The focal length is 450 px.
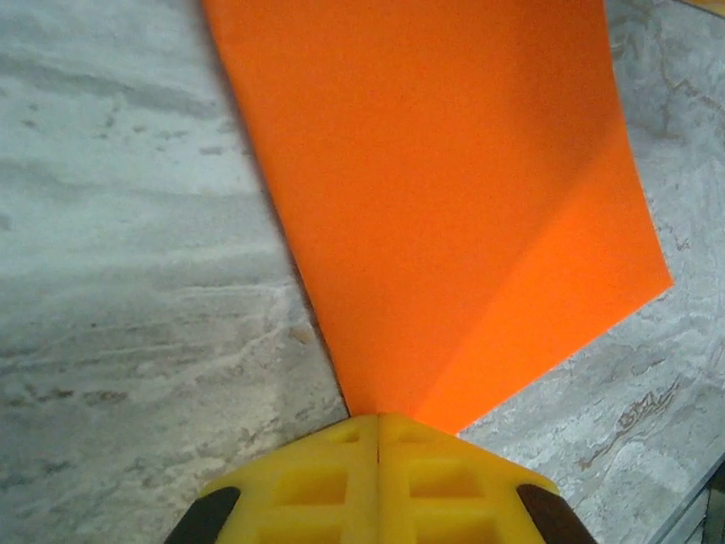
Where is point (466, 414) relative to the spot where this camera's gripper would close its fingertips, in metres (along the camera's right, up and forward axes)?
(0.023, 0.000, 0.017)

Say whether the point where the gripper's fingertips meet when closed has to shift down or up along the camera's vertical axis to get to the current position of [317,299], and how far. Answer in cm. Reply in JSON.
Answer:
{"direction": "up", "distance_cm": 3.0}

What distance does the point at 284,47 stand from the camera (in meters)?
0.066

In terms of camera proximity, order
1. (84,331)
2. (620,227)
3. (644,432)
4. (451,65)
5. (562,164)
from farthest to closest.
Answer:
(644,432), (620,227), (562,164), (451,65), (84,331)

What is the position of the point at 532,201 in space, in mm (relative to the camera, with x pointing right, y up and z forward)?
(41, 18, 109)

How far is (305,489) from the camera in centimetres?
7.2

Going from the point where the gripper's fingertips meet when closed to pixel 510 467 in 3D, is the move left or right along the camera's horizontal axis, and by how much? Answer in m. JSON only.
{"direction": "right", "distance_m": 0.020}

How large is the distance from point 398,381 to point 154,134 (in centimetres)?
6.5

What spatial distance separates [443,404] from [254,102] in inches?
3.01

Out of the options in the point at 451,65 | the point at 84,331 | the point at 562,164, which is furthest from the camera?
the point at 562,164

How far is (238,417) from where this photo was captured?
7.6 cm

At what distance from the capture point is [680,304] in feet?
0.583

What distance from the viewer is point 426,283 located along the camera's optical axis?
94 mm

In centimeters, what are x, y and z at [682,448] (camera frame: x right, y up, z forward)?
(15.5, -8.6, 21.6)

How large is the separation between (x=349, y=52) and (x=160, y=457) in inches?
2.83

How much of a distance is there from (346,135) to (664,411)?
7.72 inches

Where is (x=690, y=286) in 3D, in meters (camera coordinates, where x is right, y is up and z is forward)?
(0.132, -0.006, 0.180)

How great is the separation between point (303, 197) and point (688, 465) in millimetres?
259

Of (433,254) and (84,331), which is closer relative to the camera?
(84,331)

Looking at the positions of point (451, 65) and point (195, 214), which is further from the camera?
point (451, 65)

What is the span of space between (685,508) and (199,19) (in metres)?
0.312

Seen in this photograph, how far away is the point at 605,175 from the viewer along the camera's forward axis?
12.6 cm

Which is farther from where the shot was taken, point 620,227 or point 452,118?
point 620,227

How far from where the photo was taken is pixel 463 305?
0.334 feet

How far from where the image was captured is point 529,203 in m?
0.108

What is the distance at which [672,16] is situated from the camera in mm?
130

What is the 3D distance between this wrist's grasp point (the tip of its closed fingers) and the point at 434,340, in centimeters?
2.5
